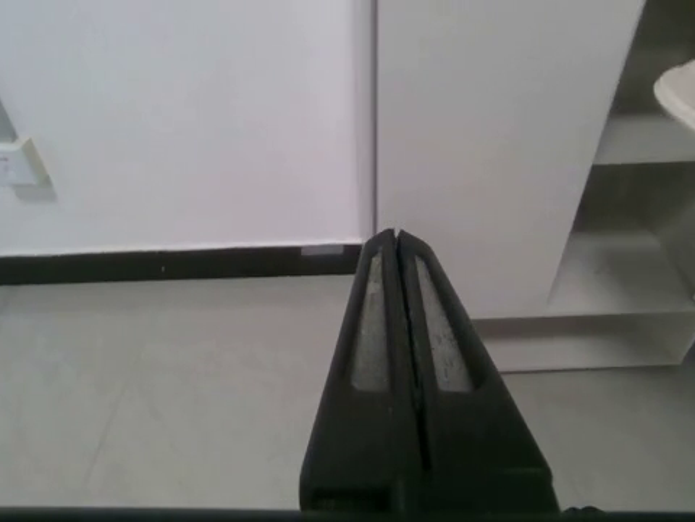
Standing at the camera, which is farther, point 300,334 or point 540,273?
point 300,334

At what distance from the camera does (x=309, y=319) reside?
705 mm

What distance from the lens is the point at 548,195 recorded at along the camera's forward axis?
1.490ft

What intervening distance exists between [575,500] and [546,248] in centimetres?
28.9

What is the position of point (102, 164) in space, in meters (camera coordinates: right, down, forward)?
(-0.343, -0.134, 0.659)

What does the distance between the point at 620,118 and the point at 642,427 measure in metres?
0.389

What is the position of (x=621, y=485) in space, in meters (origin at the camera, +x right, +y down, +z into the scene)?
(0.319, 0.260, 0.529)

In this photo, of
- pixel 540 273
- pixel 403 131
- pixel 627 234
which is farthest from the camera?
pixel 627 234

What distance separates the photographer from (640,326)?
0.659m

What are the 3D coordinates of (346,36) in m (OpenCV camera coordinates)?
(-0.001, -0.270, 0.569)

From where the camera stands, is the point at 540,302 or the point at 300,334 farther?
the point at 300,334

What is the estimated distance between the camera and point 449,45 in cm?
36.7

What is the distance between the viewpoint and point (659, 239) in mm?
634

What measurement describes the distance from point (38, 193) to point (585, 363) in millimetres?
816

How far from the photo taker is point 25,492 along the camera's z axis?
538 millimetres

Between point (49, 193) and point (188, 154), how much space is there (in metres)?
0.218

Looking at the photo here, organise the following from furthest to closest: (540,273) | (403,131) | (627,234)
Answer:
(627,234) → (540,273) → (403,131)

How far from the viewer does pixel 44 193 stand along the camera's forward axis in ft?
2.232

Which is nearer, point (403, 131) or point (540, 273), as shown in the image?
point (403, 131)

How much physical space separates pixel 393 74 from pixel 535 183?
175mm

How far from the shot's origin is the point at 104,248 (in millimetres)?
735

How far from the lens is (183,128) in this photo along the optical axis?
63.2cm

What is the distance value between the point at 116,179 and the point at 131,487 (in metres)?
0.409
